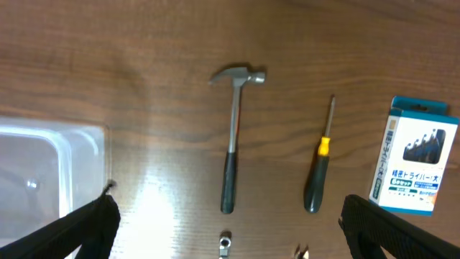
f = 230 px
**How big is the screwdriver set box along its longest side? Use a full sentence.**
The longest visible dimension of the screwdriver set box is 14.8 cm.

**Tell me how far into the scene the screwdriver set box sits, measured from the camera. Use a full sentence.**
The screwdriver set box is at a depth of 28.3 cm.

